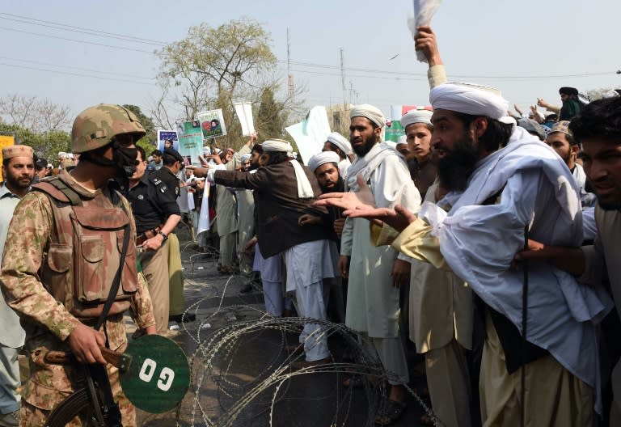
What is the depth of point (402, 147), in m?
5.410
